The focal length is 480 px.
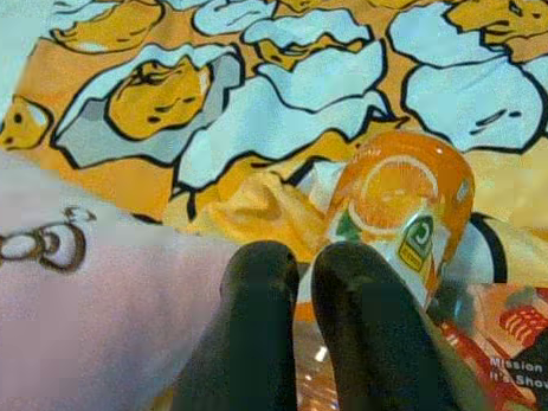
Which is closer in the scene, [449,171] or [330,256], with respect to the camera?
[330,256]

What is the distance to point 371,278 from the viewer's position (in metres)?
0.079

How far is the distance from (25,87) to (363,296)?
524 mm

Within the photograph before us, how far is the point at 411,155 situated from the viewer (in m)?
0.193

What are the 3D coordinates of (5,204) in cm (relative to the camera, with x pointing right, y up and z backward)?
(-8.5, 0.0, -15.1)

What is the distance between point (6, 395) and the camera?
119 millimetres

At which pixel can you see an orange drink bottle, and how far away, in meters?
[404,197], 0.183 meters

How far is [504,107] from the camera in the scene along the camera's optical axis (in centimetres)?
36.7

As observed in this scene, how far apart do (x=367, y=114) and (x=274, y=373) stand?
341mm

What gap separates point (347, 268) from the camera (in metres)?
0.085

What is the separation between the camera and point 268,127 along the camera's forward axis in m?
0.383

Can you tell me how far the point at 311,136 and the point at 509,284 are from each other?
0.197m

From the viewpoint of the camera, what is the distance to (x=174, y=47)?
52.2 centimetres

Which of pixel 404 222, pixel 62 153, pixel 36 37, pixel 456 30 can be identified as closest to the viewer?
pixel 404 222

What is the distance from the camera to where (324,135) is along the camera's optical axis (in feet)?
1.196

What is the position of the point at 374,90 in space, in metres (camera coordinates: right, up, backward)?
(0.084, 0.095, -0.407)

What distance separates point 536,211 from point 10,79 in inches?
21.32

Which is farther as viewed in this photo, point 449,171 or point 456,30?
point 456,30
